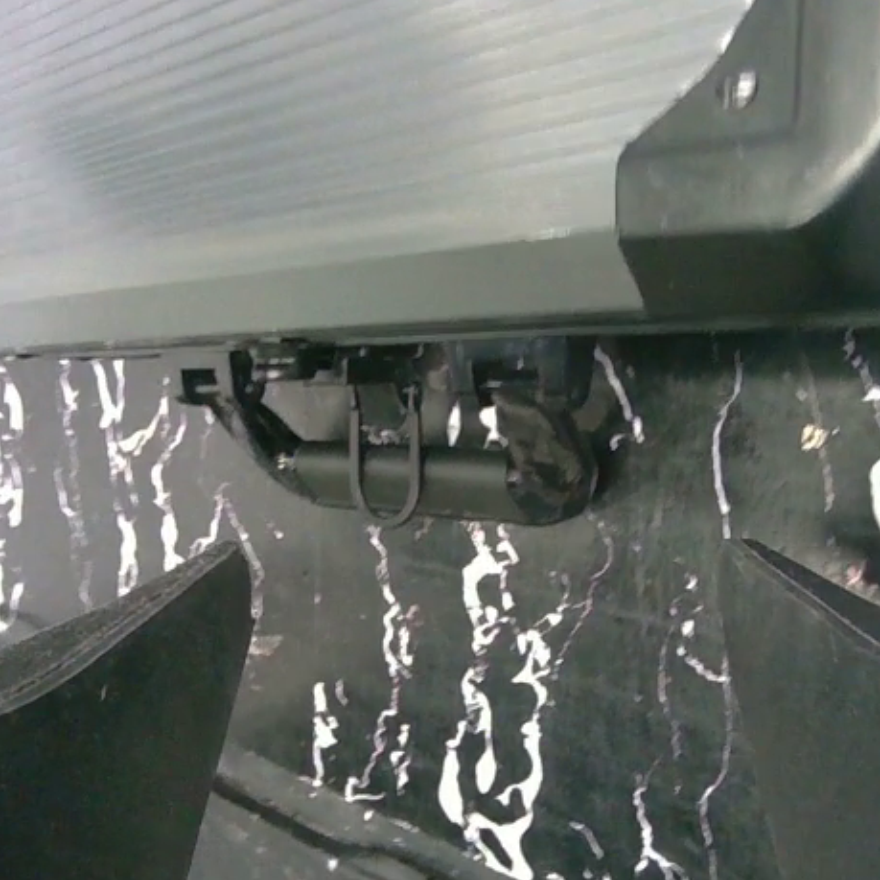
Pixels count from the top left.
is the handle at 420,474 more right than the gripper fingers
Answer yes or no. no
What's the along-axis gap between the gripper tips and the handle at 420,474? Answer in a sentence. Ignoring sideways offset, the handle at 420,474 is ahead of the fingertips along the tool axis by 0.078 meters.
